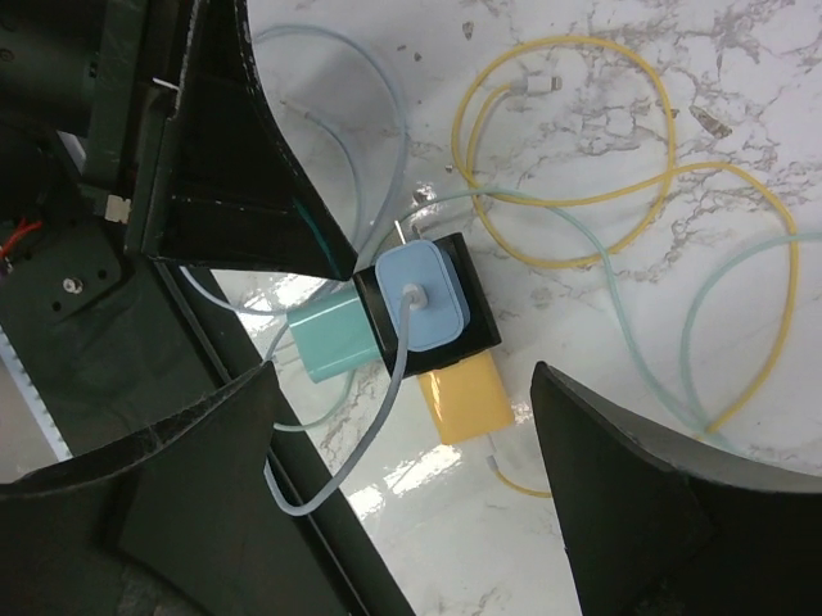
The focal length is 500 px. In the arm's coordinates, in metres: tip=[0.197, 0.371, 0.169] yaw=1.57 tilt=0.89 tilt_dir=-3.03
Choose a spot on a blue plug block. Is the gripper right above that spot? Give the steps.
Blue plug block: pixel (418, 262)
Going straight down, the gripper lands at: (431, 355)
Error right in the picture ≈ -0.001 m
Error up in the picture ≈ 0.040 m
Picture right, in the arm's axes = (cos(yaw), sin(yaw)) = (cos(1.57), sin(1.57)) = (0.001, 1.000)
Picture up, in the arm's axes = (-sin(yaw), cos(yaw)) = (-1.000, 0.001)
Move = error right * picture right + error up * picture up = -0.001 * (0.001, 1.000) + 0.040 * (-1.000, 0.001) = (-0.040, -0.001) m
New position = tip + move = (0.197, 0.371) + (-0.040, -0.001) = (0.157, 0.370) m
Length of the move = sqrt((-0.040)^2 + (-0.001)^2) = 0.040 m
Lined up (within 0.02 m)? 0.040 >= 0.02, so no
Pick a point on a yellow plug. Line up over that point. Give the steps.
Yellow plug: pixel (466, 398)
Going straight down, the gripper lands at: (431, 355)
Error right in the picture ≈ 0.016 m
Error up in the picture ≈ -0.024 m
Picture right, in the arm's axes = (cos(yaw), sin(yaw)) = (cos(1.57), sin(1.57)) = (0.001, 1.000)
Picture up, in the arm's axes = (-sin(yaw), cos(yaw)) = (-1.000, 0.001)
Move = error right * picture right + error up * picture up = 0.016 * (0.001, 1.000) + (-0.024) * (-1.000, 0.001) = (0.024, 0.016) m
New position = tip + move = (0.197, 0.371) + (0.024, 0.016) = (0.221, 0.387) m
Length of the move = sqrt(0.024^2 + 0.016^2) = 0.029 m
Lined up before moving (within 0.02 m)? 0.029 >= 0.02, so no
